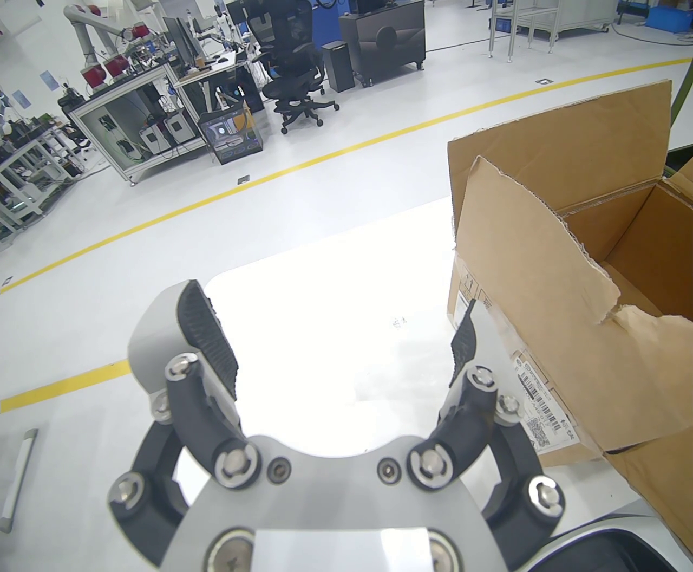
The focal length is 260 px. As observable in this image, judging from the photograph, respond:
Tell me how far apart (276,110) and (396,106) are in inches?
48.72

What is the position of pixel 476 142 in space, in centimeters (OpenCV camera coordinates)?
(14.5, -15.3, 26.3)

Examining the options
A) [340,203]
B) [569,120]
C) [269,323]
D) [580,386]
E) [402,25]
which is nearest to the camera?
[580,386]

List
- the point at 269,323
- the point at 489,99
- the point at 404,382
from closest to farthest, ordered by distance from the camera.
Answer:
the point at 404,382 → the point at 269,323 → the point at 489,99

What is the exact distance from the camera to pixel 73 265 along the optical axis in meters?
2.156

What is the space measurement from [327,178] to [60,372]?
217.0 centimetres

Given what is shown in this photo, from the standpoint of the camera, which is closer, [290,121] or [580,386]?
[580,386]

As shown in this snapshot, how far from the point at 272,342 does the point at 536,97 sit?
2.993m

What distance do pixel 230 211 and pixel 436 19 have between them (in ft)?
18.981

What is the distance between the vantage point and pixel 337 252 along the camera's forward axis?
0.596 meters

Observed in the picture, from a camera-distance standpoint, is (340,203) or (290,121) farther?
(290,121)

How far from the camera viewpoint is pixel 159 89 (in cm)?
295.5

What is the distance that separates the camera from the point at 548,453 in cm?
25.4

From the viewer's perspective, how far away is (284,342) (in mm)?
492

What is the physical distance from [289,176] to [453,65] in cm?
260.1

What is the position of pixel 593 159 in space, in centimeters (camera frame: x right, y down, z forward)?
(30.9, -15.7, 28.7)

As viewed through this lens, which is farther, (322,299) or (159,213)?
(159,213)

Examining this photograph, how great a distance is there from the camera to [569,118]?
25.9 cm

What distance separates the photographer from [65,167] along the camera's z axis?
3.789 metres

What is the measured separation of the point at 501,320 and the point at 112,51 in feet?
15.293

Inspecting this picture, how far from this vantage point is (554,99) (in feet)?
6.554

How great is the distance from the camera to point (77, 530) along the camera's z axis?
884mm

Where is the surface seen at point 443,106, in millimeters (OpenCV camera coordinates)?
(978, -1688, 2314)
